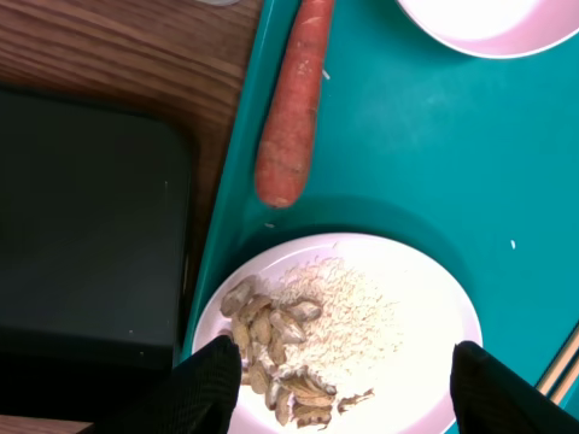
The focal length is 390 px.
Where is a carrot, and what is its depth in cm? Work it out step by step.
Position in the image: (282, 166)
Endpoints: (273, 98), (318, 106)
Size in pixels = sqrt((318 - 273)**2 + (106 - 98)**2) = 46 px
Real size ~ 2.3 cm
Distance from the camera = focal length * real size / size in pixels = 390 * 2.3 / 46 = 19.5 cm
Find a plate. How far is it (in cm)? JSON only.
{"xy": [409, 409], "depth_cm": 28.4}
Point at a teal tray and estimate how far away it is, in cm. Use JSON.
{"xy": [481, 154], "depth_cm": 23.6}
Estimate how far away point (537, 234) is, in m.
0.255
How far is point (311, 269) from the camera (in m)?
0.243
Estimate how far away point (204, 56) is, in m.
0.211
